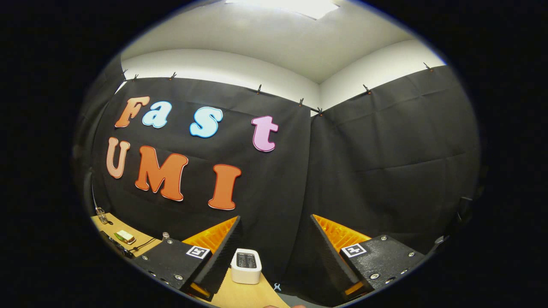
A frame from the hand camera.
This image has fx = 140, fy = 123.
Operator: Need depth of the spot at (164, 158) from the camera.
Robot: 64.0 centimeters
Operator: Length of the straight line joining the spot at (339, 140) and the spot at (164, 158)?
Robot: 104.9 centimeters
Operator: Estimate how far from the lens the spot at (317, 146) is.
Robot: 92.9 centimeters
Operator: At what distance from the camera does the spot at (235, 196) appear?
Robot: 76.4 centimeters
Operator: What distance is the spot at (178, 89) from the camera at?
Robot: 67.4 centimeters
